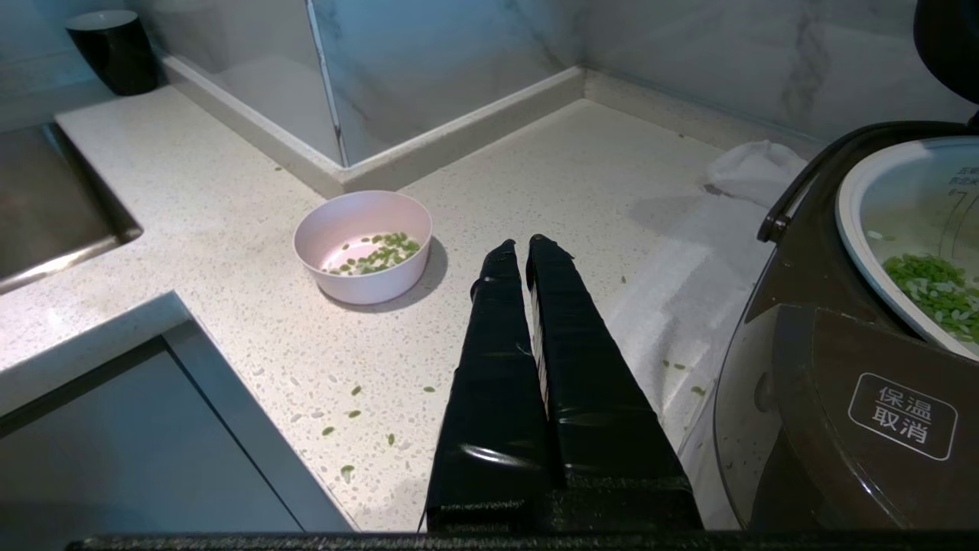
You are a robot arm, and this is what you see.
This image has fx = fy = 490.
How far back from the lens is the raised lid near (948, 46)?
a: 15 in
b: 10 in
b
In the real world, how wide is the pale pink bowl near (367, 287)?
a: 1 in
b: 3 in
c: 8 in
d: 5 in
d
Kindly provide the distance between the dark rice cooker near (841, 398) and the raised lid near (948, 46).
a: 18 in
b: 10 in
b
Would you say the dark rice cooker near (841, 398) or the pale pink bowl near (367, 287) is farther from the camera?
a: the pale pink bowl
b: the dark rice cooker
a
